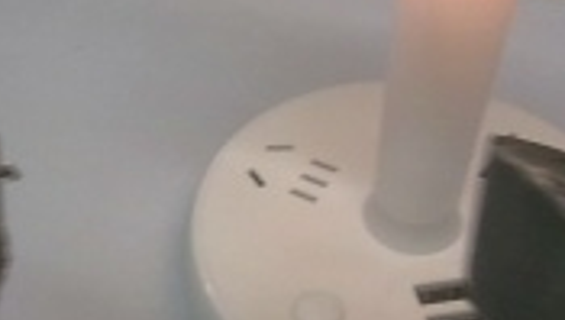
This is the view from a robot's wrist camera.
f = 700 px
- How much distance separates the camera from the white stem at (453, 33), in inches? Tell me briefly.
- In camera coordinates, the white stem at (453, 33) has a depth of 5.5 inches.
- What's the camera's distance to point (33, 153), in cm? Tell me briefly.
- From the lens, point (33, 153) is about 24.7 centimeters away.
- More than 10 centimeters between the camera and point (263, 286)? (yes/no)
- yes
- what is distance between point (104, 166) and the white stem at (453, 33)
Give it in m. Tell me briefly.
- distance from point (104, 166) to the white stem at (453, 33) is roughly 0.143 meters
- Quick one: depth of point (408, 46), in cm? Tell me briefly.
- The distance from the camera to point (408, 46) is 14.7 centimeters.
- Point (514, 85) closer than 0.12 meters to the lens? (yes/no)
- no
